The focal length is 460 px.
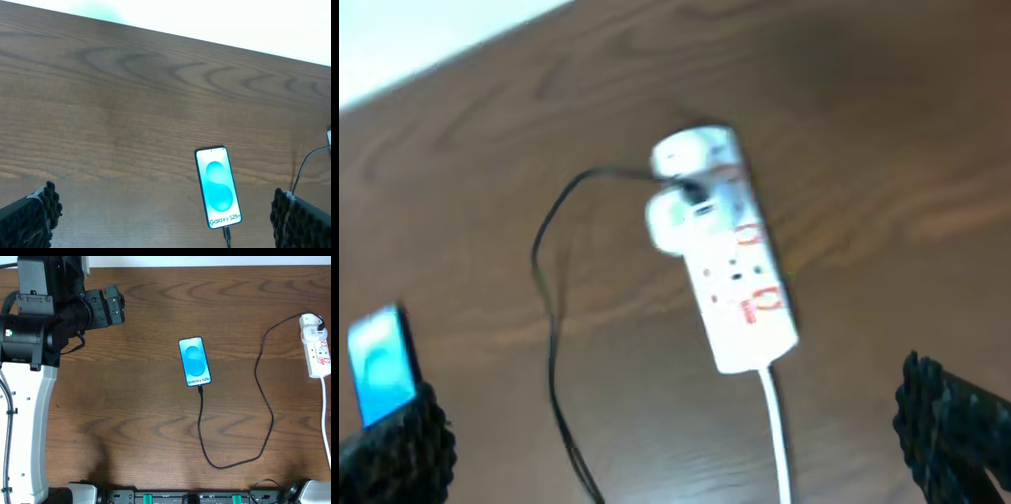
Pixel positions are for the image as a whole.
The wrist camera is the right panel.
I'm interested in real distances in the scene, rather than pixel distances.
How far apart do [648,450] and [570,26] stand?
430mm

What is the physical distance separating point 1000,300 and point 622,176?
12.60 inches

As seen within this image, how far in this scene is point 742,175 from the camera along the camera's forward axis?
385 mm

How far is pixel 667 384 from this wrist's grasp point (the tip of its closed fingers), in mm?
304

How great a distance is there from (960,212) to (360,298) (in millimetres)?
590

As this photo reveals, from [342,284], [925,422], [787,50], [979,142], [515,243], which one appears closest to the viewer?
[925,422]

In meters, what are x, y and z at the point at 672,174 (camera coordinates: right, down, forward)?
(-0.002, -0.066, 0.388)

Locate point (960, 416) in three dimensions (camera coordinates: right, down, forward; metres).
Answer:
(0.047, 0.027, 0.076)

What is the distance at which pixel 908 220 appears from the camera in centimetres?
36.3

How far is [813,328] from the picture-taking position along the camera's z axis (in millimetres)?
367

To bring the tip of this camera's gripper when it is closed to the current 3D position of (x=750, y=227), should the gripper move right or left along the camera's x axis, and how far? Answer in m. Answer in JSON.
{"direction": "right", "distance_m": 0.065}

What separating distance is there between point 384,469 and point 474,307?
0.41 metres

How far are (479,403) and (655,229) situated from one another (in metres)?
0.25

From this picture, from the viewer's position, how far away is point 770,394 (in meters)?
0.36

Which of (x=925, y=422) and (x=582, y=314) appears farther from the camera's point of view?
(x=582, y=314)

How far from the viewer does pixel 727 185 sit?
34.9 centimetres

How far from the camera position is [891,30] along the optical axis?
1.285ft

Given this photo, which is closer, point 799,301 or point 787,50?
point 799,301

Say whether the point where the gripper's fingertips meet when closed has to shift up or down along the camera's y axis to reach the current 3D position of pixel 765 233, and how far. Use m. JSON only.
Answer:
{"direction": "up", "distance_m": 0.050}

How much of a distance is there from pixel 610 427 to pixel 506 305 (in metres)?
0.15

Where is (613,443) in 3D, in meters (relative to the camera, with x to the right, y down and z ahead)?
(-0.054, 0.166, 0.391)

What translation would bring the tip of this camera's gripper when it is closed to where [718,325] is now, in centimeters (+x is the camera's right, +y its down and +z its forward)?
(3.7, 2.4, 26.6)

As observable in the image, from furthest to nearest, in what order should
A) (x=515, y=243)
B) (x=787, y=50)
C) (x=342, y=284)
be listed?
(x=342, y=284)
(x=515, y=243)
(x=787, y=50)

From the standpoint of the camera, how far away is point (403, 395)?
44.4cm

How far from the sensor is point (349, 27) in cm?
44.7

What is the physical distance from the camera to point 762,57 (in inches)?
16.42
